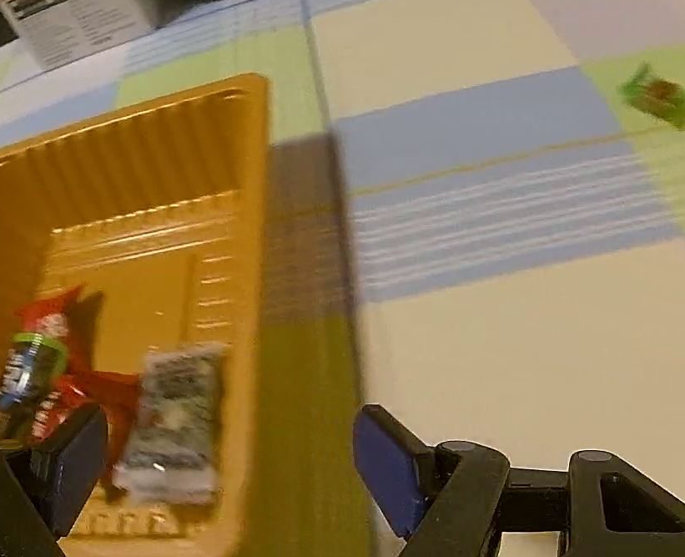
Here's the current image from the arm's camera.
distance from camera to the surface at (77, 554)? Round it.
I'd say 19 cm.
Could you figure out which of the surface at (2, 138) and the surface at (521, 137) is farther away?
It's the surface at (2, 138).
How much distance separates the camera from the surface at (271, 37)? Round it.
Roughly 49 cm.
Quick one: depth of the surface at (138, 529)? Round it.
Depth: 25 cm.
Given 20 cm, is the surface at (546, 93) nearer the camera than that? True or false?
False
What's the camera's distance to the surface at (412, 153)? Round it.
About 36 cm from the camera.
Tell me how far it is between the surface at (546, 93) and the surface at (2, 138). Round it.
About 47 cm.
